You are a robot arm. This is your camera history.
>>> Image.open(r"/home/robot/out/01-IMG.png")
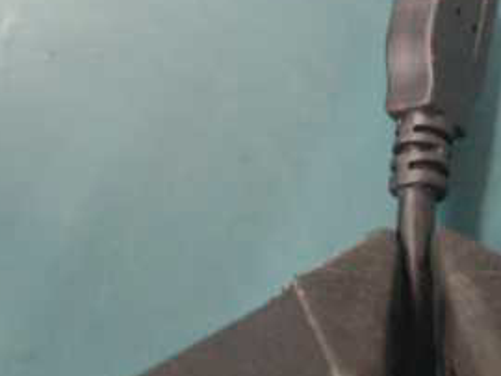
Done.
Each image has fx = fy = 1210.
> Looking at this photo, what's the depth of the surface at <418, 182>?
15.5 centimetres
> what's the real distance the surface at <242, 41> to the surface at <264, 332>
8.7 centimetres
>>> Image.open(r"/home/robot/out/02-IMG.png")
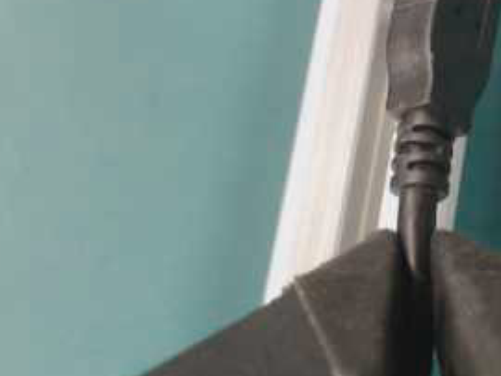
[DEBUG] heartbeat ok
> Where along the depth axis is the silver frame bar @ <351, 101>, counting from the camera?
21.3 centimetres
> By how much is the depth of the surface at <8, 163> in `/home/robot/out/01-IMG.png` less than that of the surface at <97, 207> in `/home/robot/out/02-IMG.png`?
5.6 centimetres
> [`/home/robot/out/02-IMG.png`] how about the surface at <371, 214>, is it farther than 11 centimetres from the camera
yep
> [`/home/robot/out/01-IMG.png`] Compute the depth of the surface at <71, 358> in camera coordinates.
16.7 centimetres
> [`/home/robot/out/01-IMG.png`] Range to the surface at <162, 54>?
18.4 centimetres
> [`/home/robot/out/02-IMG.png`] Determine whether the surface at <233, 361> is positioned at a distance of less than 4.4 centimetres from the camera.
nope
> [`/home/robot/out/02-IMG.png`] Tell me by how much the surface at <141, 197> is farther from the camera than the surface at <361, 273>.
10.8 centimetres
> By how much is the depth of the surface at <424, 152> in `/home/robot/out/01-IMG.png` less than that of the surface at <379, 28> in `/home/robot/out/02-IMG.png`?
6.1 centimetres
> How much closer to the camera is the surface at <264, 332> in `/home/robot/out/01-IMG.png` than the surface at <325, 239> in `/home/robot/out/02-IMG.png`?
10.1 centimetres
